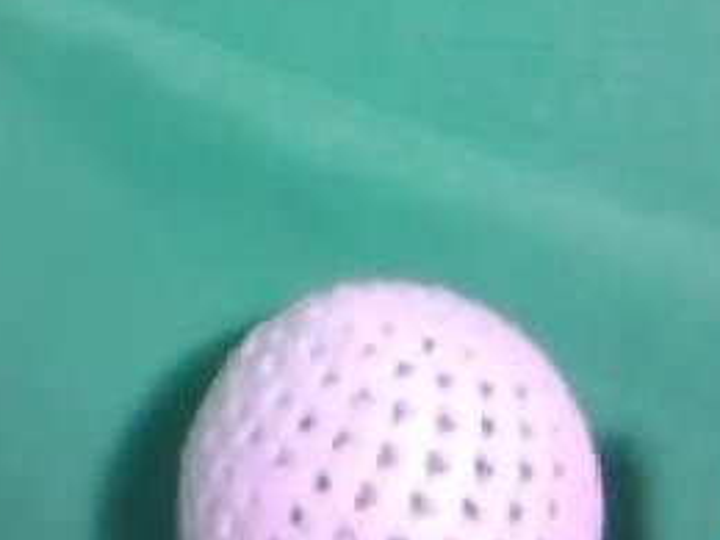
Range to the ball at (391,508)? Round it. 13 centimeters.
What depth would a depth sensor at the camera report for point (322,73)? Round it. 16 centimeters.
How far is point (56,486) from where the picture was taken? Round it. 17 centimeters.
